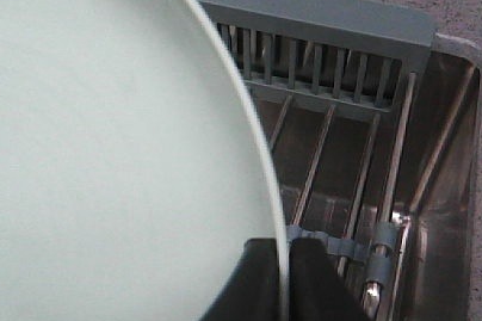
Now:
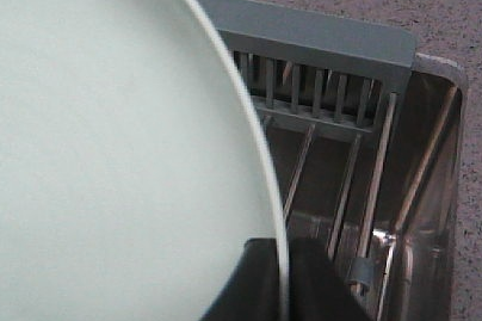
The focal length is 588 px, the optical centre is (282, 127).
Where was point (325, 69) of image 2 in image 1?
[345, 49]
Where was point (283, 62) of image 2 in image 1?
[304, 42]
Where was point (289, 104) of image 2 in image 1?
[309, 84]
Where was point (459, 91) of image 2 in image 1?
[477, 70]
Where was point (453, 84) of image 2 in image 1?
[471, 63]
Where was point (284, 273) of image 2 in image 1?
on the gripper
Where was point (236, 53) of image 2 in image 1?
[259, 33]
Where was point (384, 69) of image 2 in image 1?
[404, 49]
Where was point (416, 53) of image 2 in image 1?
[436, 33]
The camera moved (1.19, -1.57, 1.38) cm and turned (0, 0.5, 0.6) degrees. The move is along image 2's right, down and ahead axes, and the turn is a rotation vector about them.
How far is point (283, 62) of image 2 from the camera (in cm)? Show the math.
Same point in image 1: (304, 42)
Lens distortion: small
With the camera's turn undone = (304, 42) rotated by (0, -0.5, -0.6) degrees = (298, 42)
Disparity in y = 42 − 62 = -20 px
Pixels from centre = 42 − 127 = -85 px
Depth = (focal length × move down − pixels from centre × move ahead) / disparity = (588 × (-1.57) − (-85) × 1.38) / (-20) = (-923.16 − (-117.3)) / (-20) = -805.86 / (-20) = 40.3 cm
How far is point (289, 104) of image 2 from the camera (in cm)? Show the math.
Same point in image 1: (309, 84)
Lens distortion: small
With the camera's turn undone = (309, 84) rotated by (0, -0.5, -0.6) degrees = (303, 84)
Disparity in y = 84 − 104 = -20 px
Pixels from centre = 84 − 127 = -43 px
Depth = (focal length × move down − pixels from centre × move ahead) / disparity = (588 × (-1.57) − (-43) × 1.38) / (-20) = (-923.16 − (-59.34)) / (-20) = -863.82 / (-20) = 43.2 cm
